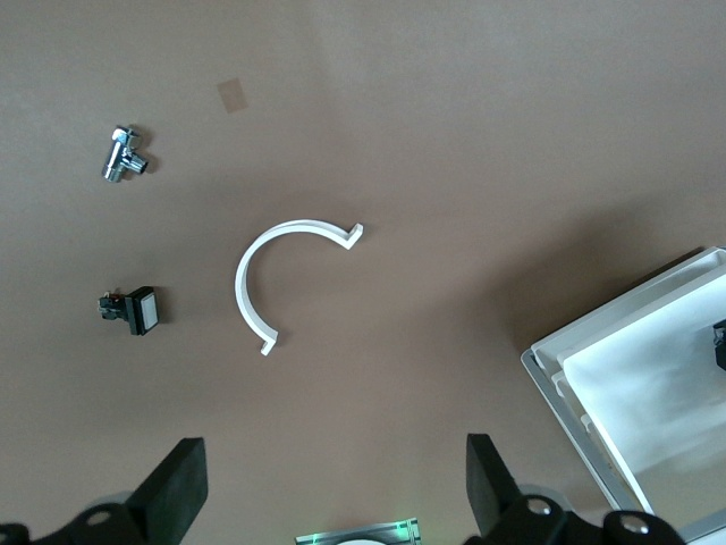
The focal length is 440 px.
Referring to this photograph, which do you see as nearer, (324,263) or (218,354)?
(324,263)

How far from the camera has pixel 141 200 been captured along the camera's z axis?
48.3 centimetres

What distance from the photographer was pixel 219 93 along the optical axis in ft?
1.467

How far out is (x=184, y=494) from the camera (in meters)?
0.131

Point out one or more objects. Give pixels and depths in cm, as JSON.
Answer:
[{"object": "open drawer", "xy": [634, 387], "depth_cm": 43.2}]

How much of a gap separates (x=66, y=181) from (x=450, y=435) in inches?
22.49

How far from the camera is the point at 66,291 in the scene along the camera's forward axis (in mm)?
518

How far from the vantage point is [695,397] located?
0.414 metres

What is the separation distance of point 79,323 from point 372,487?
45.5 centimetres

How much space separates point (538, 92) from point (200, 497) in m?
0.476

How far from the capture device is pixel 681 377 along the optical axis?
1.380 feet

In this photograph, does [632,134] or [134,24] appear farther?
[632,134]

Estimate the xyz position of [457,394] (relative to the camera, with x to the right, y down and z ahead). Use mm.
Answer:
(123, 158, 594)

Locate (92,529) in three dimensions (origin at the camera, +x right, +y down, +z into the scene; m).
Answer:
(-0.062, 0.057, 0.099)

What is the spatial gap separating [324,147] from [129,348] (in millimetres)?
349

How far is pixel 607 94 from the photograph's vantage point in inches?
18.24

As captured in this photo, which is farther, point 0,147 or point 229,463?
point 229,463

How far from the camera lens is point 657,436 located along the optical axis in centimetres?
40.4
